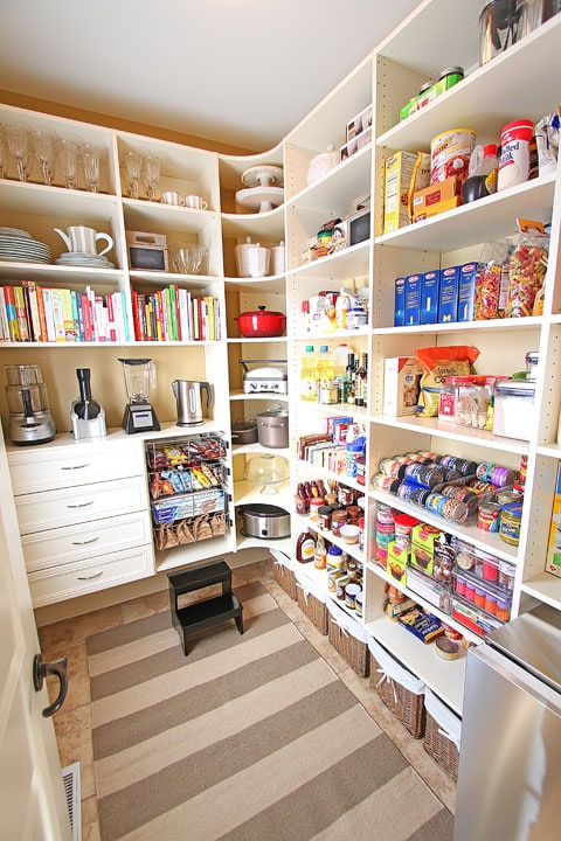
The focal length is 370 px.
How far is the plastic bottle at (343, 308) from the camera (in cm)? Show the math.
Edge pixels: (344, 291), (341, 329)
Actual size ≈ 16.7 cm
Size in the image = sqrt((344 - 341)^2 + (329 - 291)^2) = 38 px
Depth = focal length * actual size / size in the image = 370 * 16.7 / 38 = 162.6 cm
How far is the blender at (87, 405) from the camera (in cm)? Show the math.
Edge pixels: (82, 367), (90, 439)
Actual size ≈ 37.1 cm
Size in the image = sqrt((90 - 82)^2 + (439 - 367)^2) = 72 px
Depth = focal length * actual size / size in the image = 370 * 37.1 / 72 = 190.7 cm
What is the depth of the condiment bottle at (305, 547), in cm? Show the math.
Edge pixels: (307, 530), (303, 563)
Actual size ≈ 18.9 cm
Size in the image = sqrt((307 - 303)^2 + (563 - 530)^2) = 33 px
Depth = focal length * actual size / size in the image = 370 * 18.9 / 33 = 211.9 cm
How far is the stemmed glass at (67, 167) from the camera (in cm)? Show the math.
Edge pixels: (67, 140), (70, 189)
Actual size ≈ 22.7 cm
Size in the image = sqrt((70 - 67)^2 + (189 - 140)^2) = 49 px
Depth = focal length * actual size / size in the image = 370 * 22.7 / 49 = 171.4 cm
